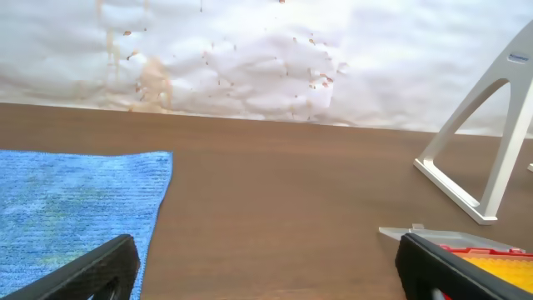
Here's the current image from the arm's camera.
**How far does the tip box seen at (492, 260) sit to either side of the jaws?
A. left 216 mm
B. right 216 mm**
B

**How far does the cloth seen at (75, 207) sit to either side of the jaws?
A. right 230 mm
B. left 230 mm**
B

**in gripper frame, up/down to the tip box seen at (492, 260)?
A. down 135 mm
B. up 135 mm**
A

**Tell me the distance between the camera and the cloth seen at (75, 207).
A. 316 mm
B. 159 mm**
A

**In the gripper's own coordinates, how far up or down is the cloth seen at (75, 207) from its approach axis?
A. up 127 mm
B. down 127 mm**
B

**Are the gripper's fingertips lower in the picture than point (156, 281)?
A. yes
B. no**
B

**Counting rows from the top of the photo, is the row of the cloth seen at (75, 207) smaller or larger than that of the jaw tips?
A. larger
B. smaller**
B

